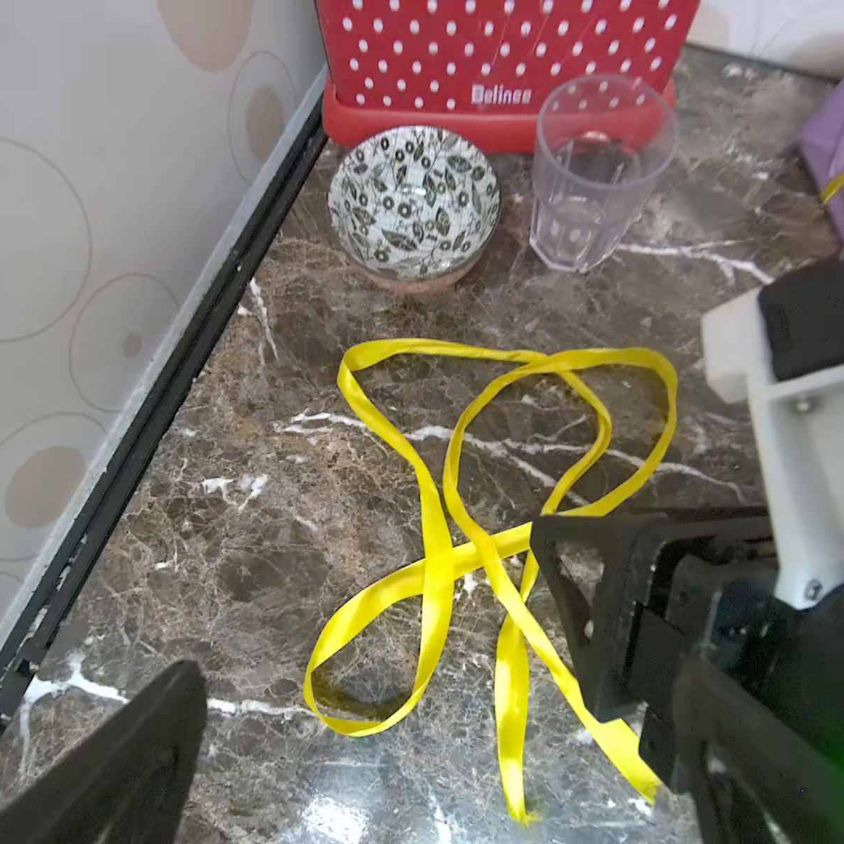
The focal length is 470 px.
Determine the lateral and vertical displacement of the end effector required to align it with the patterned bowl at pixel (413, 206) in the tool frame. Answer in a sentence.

To face the patterned bowl at pixel (413, 206) head-on, the hand should translate 17 millimeters left and 63 millimeters up.

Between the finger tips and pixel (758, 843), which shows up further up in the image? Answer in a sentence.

In the image, the finger tips appear further up.

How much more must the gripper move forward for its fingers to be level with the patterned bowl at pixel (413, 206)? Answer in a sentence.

Only counting the approach direction, the patterned bowl at pixel (413, 206) is forward of the fingertip plane by 329 millimeters.

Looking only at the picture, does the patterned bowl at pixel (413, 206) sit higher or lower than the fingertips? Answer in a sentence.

In the picture, the patterned bowl at pixel (413, 206) appears higher than the fingertips.

